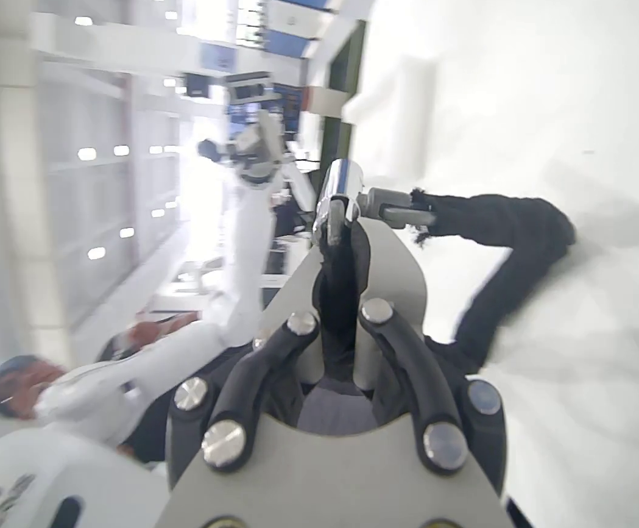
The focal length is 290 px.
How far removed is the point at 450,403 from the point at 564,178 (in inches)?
8.77

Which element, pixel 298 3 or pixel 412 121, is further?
pixel 298 3

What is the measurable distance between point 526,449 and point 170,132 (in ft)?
24.310

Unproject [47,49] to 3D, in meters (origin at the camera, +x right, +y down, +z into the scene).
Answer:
(-3.714, -2.891, 3.669)

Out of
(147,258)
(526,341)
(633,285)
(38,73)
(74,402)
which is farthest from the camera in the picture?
(147,258)

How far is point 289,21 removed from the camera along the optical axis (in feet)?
14.138

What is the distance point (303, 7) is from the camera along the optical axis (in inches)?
157.39

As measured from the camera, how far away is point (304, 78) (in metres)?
5.128

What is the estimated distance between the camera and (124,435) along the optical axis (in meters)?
0.516

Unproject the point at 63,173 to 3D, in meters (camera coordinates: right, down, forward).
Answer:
(-4.111, -1.442, 4.639)

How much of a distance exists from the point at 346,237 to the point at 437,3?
0.436 metres

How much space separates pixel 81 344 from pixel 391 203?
6523mm

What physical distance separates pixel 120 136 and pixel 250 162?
713.8 cm

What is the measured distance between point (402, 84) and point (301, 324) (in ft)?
1.265

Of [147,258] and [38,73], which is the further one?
[147,258]

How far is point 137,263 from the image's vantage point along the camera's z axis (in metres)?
6.638

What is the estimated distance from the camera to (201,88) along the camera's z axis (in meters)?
5.003

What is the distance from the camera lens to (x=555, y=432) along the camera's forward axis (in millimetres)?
202

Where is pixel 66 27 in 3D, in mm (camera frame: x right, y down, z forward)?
(-3599, -3319, 3793)

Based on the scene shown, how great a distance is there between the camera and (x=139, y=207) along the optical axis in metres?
6.362

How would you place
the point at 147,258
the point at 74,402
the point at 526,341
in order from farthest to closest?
the point at 147,258 → the point at 74,402 → the point at 526,341

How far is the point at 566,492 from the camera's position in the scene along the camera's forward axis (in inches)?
7.50

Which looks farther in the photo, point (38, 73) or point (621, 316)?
point (38, 73)
